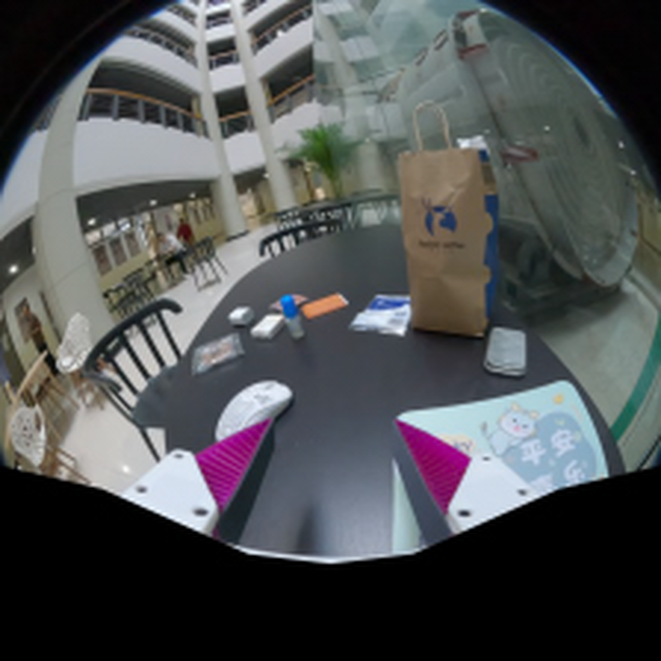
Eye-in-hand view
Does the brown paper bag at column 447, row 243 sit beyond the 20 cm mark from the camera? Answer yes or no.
Yes

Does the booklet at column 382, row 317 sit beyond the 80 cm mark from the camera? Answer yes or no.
No

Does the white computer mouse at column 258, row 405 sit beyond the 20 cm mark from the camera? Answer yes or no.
Yes

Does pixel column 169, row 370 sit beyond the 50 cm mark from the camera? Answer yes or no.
Yes

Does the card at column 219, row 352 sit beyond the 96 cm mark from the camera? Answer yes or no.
No

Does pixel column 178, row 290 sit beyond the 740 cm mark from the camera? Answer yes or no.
No

